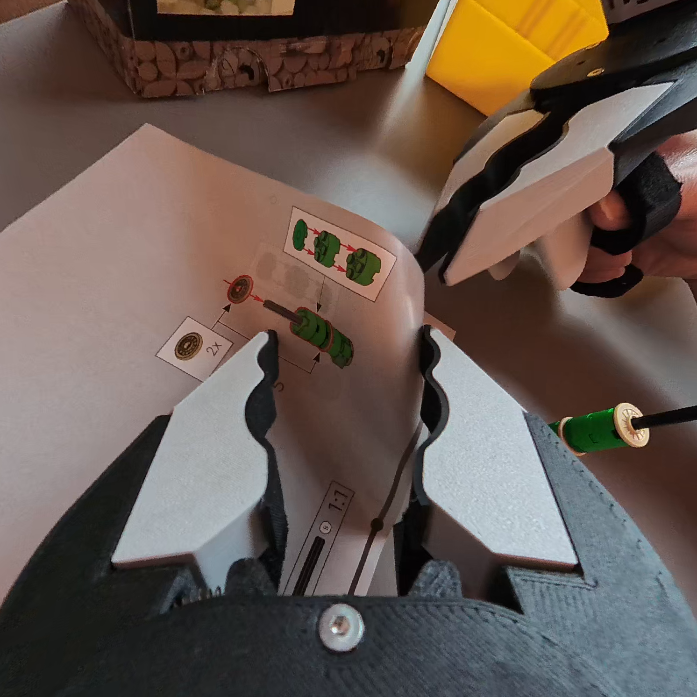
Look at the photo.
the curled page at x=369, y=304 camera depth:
0.133 meters
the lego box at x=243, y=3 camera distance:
0.169 meters
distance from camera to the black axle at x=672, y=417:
0.134 meters
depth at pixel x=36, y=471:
0.111 meters
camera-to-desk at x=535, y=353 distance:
0.218 meters
